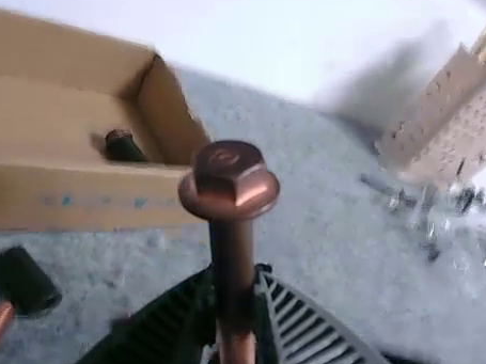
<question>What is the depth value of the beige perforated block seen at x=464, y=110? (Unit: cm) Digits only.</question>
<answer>56.1</answer>
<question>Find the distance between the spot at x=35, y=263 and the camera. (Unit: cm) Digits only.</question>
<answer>23.6</answer>
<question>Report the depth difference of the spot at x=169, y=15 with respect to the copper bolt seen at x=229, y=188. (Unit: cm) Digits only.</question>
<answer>37.8</answer>
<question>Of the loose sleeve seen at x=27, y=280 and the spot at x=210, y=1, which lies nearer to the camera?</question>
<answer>loose sleeve seen at x=27, y=280</answer>
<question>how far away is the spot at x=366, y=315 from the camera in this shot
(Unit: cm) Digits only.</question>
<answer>35.9</answer>
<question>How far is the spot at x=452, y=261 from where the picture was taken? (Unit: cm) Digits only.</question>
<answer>50.4</answer>
